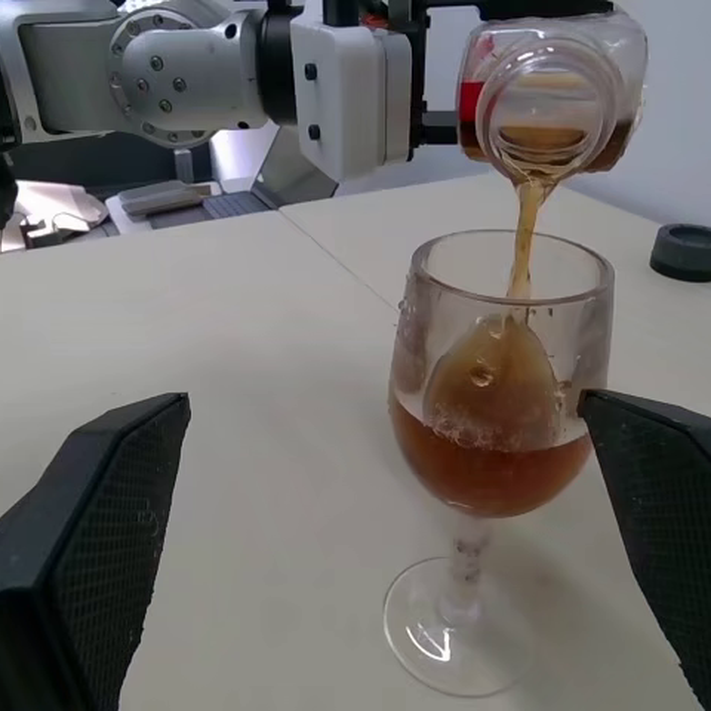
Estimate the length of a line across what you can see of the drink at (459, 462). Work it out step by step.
Physical size ≈ 5.4 cm
Edge pixels: (401, 452), (569, 483)
Size in the image = √((569 − 401)² + (483 − 452)²) = 171 px
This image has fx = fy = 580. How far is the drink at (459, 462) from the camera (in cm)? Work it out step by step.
Distance = focal length × physical size / size in the image = 580 × 5.4 / 171 = 18.3 cm
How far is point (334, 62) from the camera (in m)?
0.182
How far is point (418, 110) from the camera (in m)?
0.197
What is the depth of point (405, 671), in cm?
22.6
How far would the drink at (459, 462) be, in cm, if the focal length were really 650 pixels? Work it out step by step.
Distance = focal length × physical size / size in the image = 650 × 5.4 / 171 = 20.5 cm
